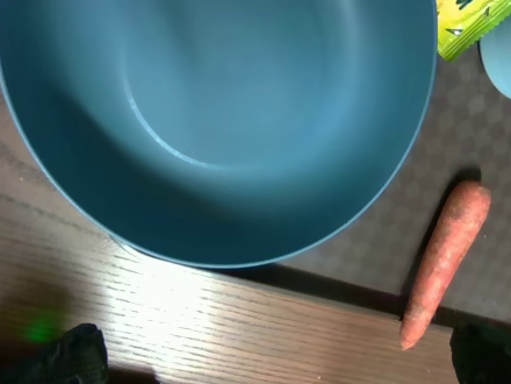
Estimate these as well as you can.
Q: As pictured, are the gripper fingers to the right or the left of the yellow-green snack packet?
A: left
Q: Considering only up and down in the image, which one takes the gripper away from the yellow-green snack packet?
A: down
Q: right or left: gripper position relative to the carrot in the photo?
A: left
